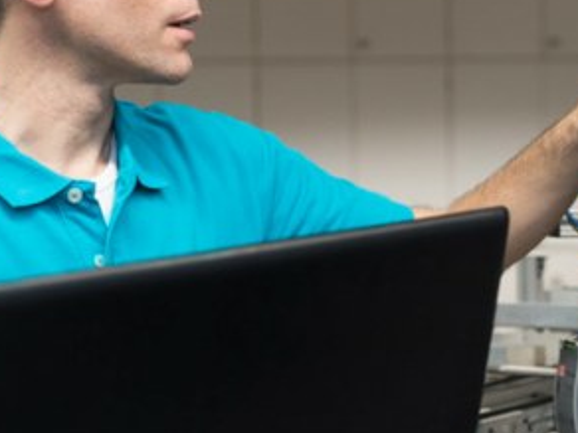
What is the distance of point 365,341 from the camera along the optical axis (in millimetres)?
1077

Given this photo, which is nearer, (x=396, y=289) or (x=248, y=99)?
(x=396, y=289)

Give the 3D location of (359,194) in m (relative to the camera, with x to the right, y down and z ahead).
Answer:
(0.07, -0.02, 1.68)

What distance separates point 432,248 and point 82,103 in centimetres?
47

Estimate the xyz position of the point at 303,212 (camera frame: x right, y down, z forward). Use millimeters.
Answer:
(15, -4, 1643)

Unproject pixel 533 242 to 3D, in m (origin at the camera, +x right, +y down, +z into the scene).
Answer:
(0.25, 0.03, 1.62)

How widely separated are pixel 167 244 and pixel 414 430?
16.0 inches

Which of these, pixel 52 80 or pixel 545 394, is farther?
pixel 545 394

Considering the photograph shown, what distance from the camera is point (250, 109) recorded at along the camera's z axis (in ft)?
28.1

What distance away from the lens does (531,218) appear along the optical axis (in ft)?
5.21

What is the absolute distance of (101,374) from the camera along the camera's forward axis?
965 millimetres

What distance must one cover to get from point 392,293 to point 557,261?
1791 millimetres

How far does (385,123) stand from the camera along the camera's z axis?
8662mm

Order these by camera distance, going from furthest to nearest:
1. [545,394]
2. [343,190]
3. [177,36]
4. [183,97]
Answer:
[183,97], [545,394], [343,190], [177,36]

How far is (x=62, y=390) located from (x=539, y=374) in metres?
1.38

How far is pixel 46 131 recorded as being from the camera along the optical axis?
1.45 m

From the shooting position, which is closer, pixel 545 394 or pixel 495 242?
pixel 495 242

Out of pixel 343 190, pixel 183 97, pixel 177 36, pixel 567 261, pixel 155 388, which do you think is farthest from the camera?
pixel 183 97

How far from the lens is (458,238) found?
3.65 feet

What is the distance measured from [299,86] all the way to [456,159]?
93cm

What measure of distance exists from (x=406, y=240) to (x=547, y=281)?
5.09 ft

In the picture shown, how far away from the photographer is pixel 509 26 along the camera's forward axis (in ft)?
28.6

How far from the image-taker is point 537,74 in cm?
878
